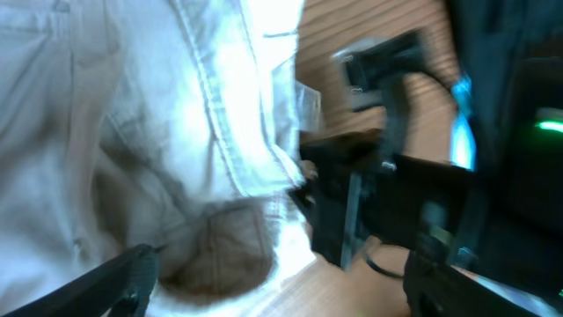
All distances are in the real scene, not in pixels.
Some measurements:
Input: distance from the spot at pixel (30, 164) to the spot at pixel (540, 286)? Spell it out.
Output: Two hundred sixty-six millimetres
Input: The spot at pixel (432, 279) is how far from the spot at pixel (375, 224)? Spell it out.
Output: Ninety-two millimetres
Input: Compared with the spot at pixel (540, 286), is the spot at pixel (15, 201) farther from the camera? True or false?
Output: True
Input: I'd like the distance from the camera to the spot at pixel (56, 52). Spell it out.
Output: One hundred fifty-eight millimetres
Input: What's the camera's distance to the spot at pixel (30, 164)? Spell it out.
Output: One hundred sixty-two millimetres
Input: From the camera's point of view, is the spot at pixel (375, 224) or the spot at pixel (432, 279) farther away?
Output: The spot at pixel (375, 224)
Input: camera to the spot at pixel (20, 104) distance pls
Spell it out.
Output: One hundred fifty-six millimetres
